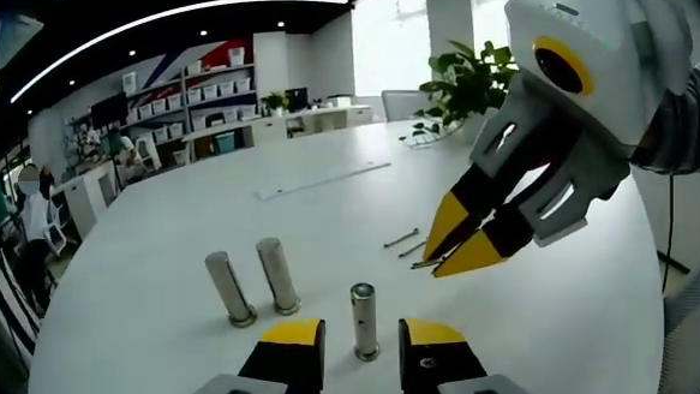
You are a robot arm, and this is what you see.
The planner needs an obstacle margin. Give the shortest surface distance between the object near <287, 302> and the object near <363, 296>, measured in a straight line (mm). 64
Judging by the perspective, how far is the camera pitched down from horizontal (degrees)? 23
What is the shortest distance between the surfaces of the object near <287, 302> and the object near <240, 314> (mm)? 16
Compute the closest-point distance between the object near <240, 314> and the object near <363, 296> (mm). 88
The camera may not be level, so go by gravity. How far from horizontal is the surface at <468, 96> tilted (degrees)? 82
